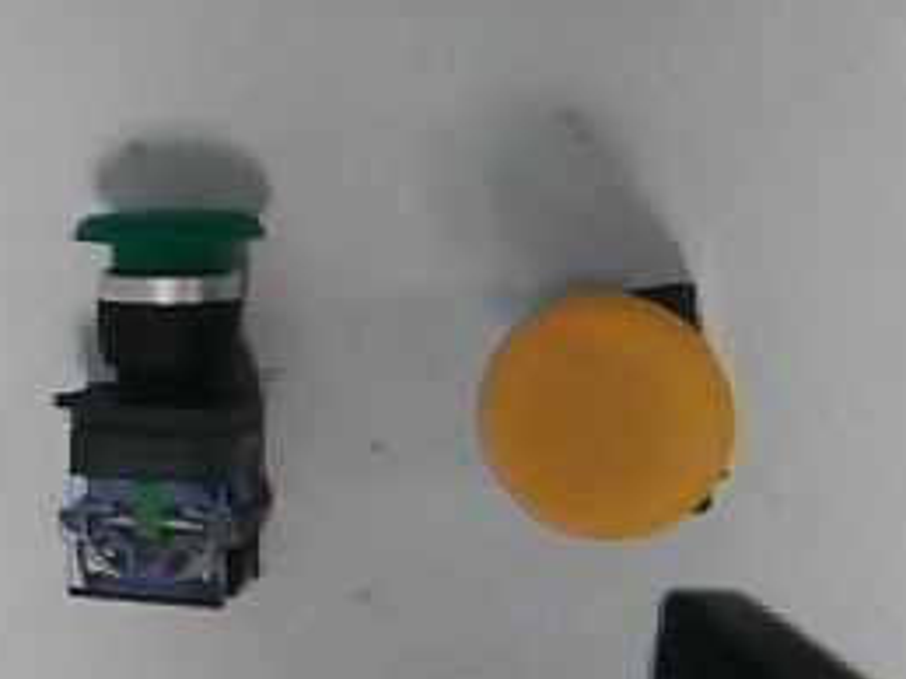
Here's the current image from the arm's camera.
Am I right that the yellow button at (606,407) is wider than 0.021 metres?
yep
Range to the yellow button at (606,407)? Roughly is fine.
Somewhere near 0.26 metres.
